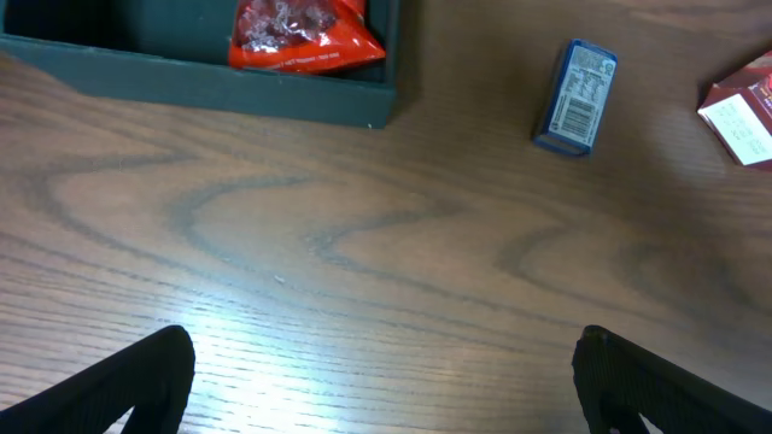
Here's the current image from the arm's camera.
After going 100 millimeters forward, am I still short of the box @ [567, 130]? yes
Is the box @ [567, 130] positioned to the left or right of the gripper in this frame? right
